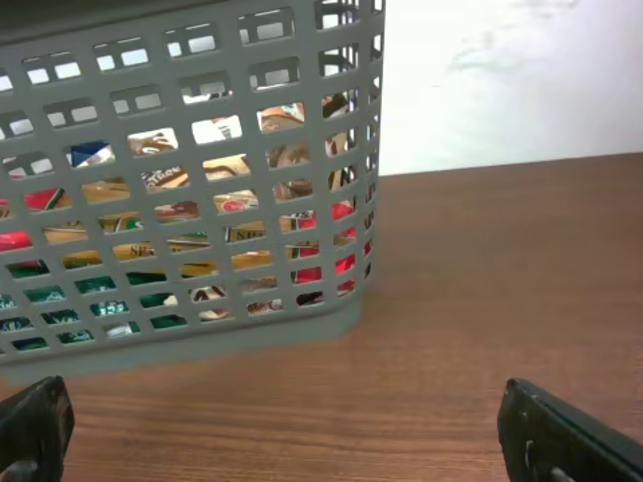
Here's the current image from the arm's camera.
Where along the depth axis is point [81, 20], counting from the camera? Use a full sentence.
Point [81, 20] appears at a camera distance of 19.7 centimeters.
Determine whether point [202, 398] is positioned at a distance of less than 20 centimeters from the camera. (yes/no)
No.
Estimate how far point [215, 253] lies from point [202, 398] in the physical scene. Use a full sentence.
The distance of point [202, 398] from point [215, 253] is about 11.3 centimeters.
